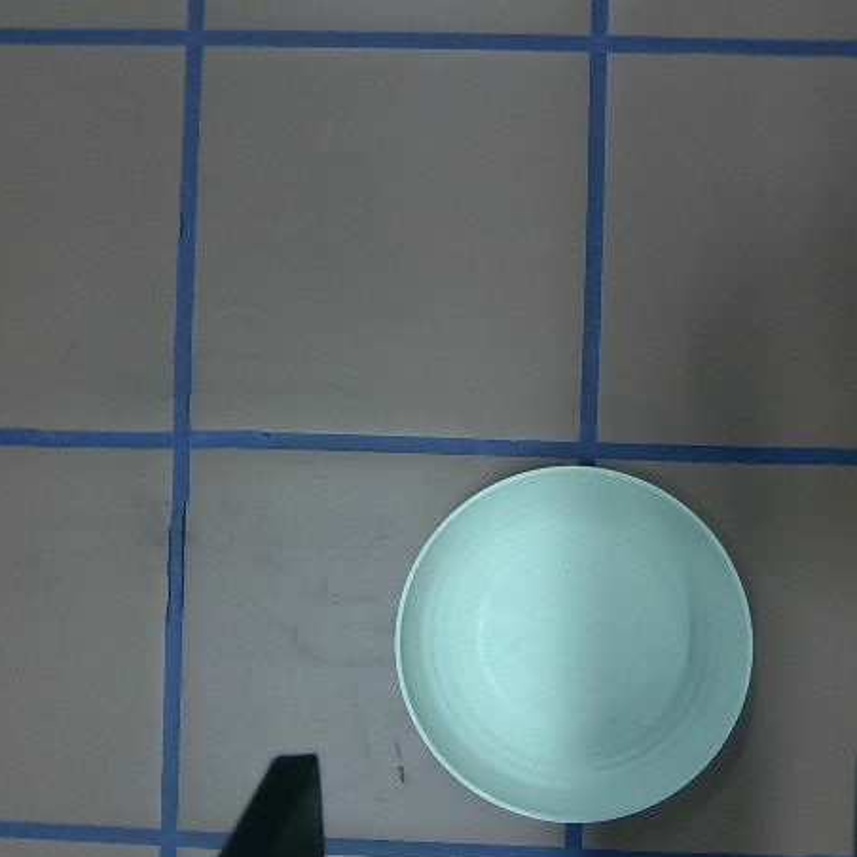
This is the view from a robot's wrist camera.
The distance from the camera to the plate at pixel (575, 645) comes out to 516 mm.
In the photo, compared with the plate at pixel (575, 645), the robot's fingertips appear lower.
